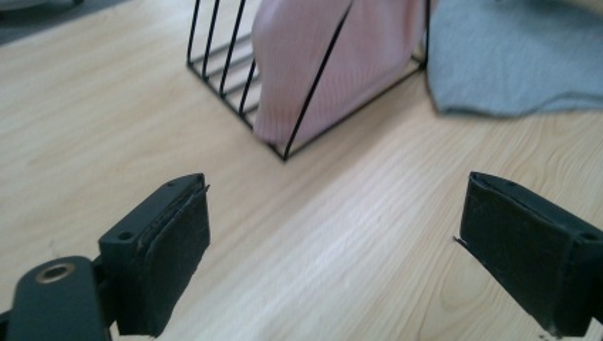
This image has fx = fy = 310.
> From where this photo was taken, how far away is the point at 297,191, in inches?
It's roughly 9.1 in from the lens.
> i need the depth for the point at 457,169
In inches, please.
9.6 in from the camera.
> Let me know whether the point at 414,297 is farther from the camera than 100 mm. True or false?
True.
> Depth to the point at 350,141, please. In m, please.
0.260 m from the camera.
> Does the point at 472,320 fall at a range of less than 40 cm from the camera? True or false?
True.
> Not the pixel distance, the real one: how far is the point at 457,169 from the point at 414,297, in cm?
About 11.1 cm.
